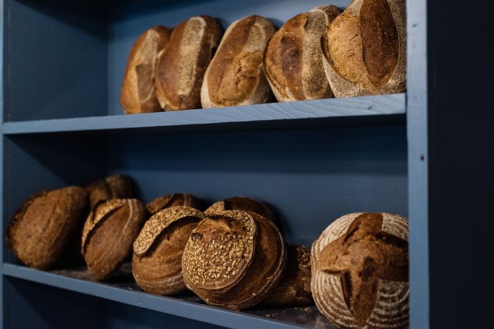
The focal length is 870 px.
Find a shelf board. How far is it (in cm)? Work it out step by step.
Location: (234, 116)
Endpoints: (3, 129), (405, 110)
Size in pixels = sqrt((405 - 3)**2 + (129 - 110)**2) = 402 px
Physical size ~ 86.5 cm
Distance = focal length * physical size / size in pixels = 870 * 86.5 / 402 = 187.2 cm
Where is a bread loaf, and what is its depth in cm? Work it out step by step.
Location: (234, 259)
Endpoints: (184, 279), (282, 239)
Size in pixels = sqrt((282 - 184)**2 + (279 - 239)**2) = 106 px
Physical size ~ 23.1 cm
Distance = focal length * physical size / size in pixels = 870 * 23.1 / 106 = 189.6 cm
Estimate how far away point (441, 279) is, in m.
1.636
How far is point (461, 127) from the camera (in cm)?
168.3
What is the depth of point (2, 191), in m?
2.447
